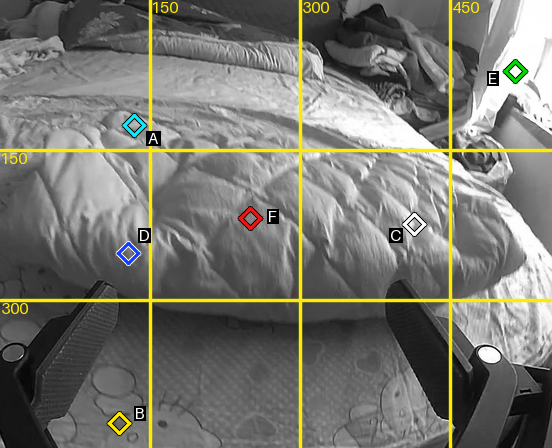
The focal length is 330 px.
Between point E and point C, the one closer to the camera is point C.
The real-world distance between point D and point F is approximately 9.5 centimetres.
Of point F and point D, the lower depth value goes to point D.
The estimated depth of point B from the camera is 19.0 centimetres.
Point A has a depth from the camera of 37.6 centimetres.
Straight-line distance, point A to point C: 35.3 centimetres.
